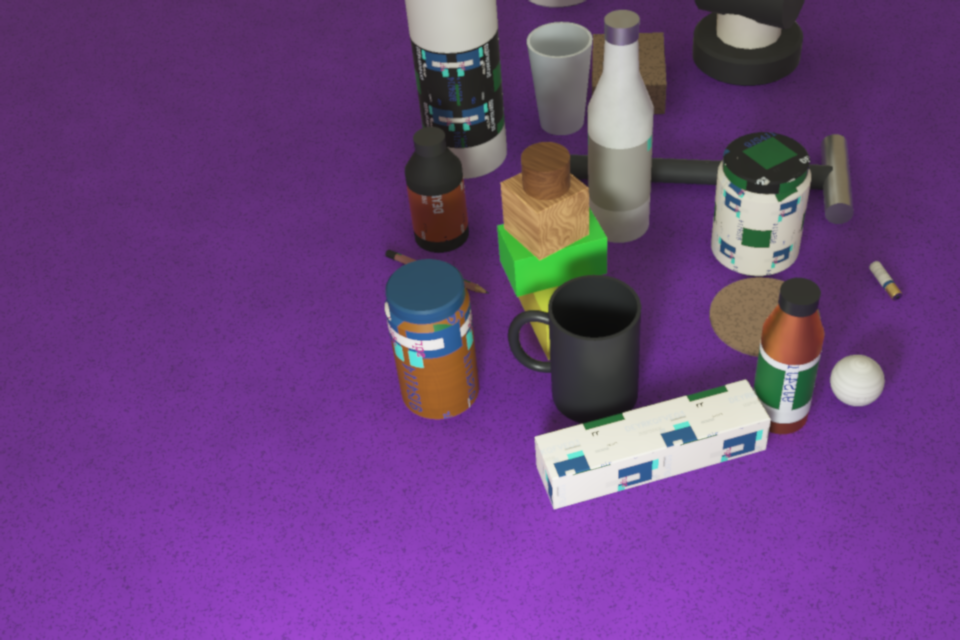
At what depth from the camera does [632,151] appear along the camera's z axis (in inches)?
41.23

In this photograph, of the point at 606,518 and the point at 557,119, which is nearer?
the point at 606,518

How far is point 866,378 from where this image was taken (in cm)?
93.2

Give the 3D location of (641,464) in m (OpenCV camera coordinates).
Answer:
(0.128, 0.114, 0.902)

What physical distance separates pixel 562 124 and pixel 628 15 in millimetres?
265

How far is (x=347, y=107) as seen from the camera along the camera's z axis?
52.07 inches

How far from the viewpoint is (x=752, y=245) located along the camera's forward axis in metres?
1.046

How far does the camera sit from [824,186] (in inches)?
44.75

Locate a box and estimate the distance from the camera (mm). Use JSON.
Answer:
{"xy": [651, 443], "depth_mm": 899}

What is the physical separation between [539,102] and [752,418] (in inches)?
18.85

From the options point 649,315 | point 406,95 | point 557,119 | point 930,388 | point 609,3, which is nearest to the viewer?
point 930,388

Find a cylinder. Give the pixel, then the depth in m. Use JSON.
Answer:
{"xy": [545, 170], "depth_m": 0.929}

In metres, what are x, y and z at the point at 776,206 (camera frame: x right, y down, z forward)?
(0.263, -0.101, 1.011)

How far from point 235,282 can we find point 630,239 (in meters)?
0.392

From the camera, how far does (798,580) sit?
33.50 inches

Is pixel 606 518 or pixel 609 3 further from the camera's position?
pixel 609 3

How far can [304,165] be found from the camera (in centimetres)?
125.2

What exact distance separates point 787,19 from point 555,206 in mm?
466

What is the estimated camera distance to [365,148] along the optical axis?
1.265 m
